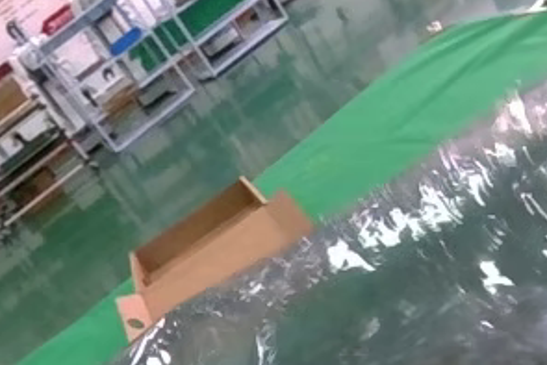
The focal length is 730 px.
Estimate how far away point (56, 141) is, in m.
6.703
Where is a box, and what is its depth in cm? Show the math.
Pixel: (240, 230)
Endpoints: (119, 310), (288, 197)
Size in pixels = sqrt((288 - 119)^2 + (310 - 197)^2) = 203 px
Real size ≈ 29.5 cm
Distance from the camera = focal length * real size / size in pixels = 730 * 29.5 / 203 = 106.1 cm
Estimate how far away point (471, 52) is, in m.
1.218
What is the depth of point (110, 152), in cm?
710.2
